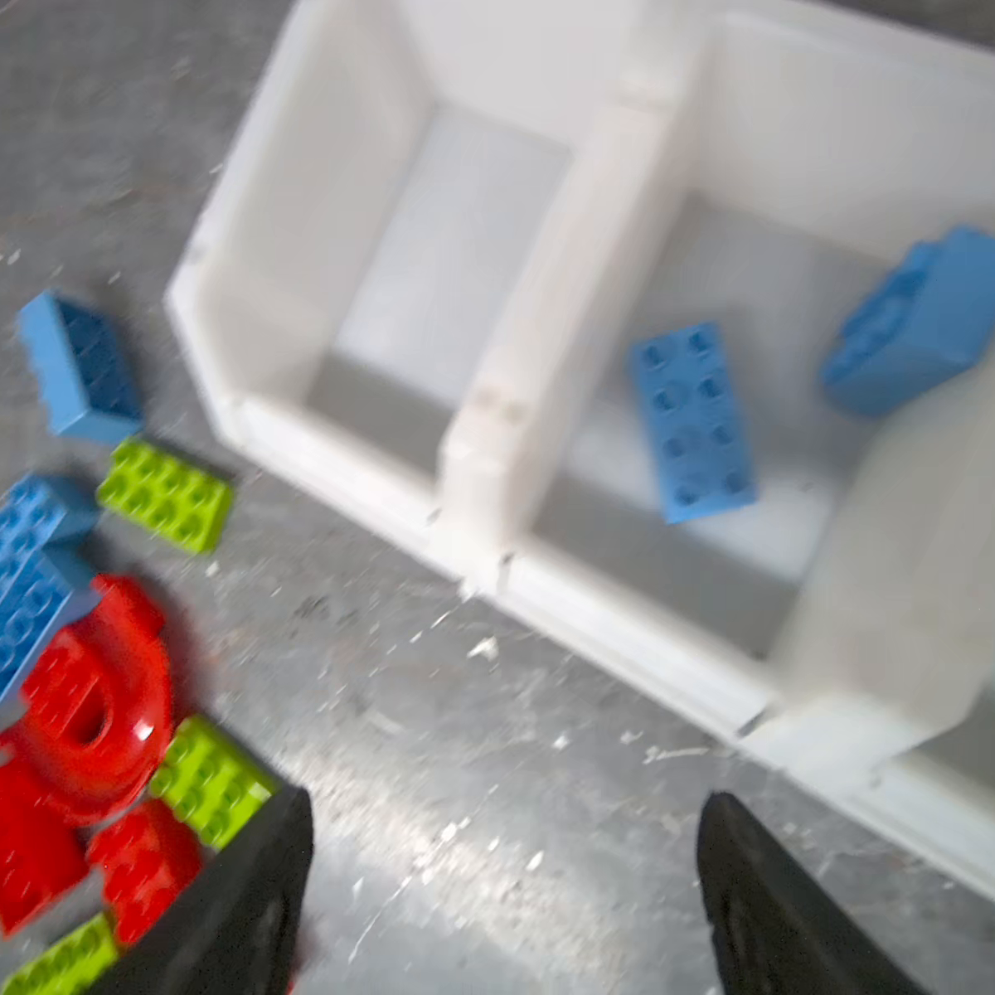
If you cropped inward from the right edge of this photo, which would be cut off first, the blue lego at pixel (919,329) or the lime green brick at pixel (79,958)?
the blue lego
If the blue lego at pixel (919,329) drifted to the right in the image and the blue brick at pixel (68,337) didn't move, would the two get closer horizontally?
no
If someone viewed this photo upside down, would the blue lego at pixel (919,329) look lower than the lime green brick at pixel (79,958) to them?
yes
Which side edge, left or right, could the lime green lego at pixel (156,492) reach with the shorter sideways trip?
left
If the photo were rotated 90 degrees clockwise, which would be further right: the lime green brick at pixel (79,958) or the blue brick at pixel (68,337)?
the blue brick
